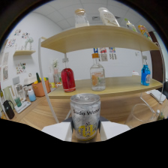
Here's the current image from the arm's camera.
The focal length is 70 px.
Seen from the camera, the spot at (124, 71) lies at a depth of 1763 mm.
The real-world distance between the spot at (110, 113) and the wooden shelf at pixel (112, 87) is approximately 172 mm.
The camera depth at the spot at (112, 109) is 301 mm.
The vector from the spot at (82, 77) to the red bottle at pixel (67, 79) has a length of 1875 mm.
